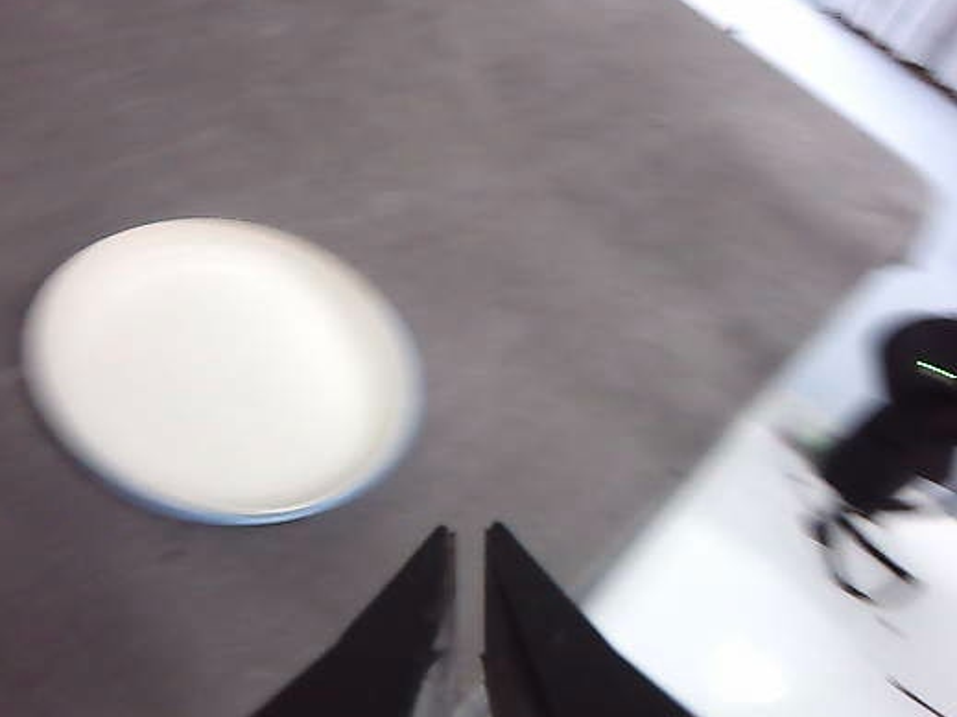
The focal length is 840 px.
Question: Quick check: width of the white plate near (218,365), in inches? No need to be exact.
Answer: About 9 inches

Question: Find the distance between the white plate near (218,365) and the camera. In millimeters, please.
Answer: About 502 millimeters

